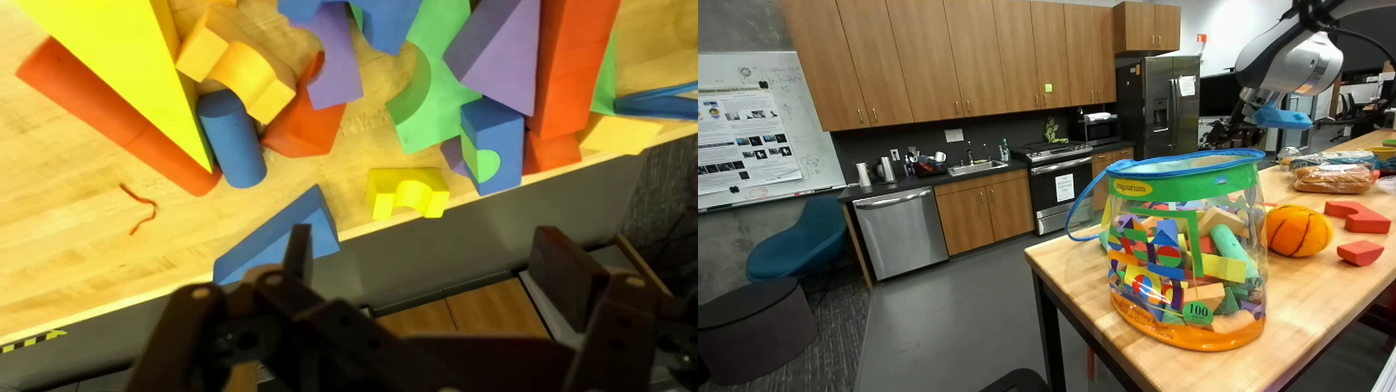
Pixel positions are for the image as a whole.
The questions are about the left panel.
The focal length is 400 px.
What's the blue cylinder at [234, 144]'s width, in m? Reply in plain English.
The physical width of the blue cylinder at [234, 144] comes out to 0.036 metres.

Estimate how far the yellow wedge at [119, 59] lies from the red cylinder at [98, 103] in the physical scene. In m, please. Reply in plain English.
Taking depth into account, the red cylinder at [98, 103] and the yellow wedge at [119, 59] are 0.040 metres apart.

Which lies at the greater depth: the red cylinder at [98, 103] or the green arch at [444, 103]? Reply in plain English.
In terms of distance to the camera, between the red cylinder at [98, 103] and the green arch at [444, 103] the larger belongs to the green arch.

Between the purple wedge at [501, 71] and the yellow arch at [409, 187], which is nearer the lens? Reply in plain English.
Of the yellow arch at [409, 187] and the purple wedge at [501, 71], the shallower in depth is the purple wedge.

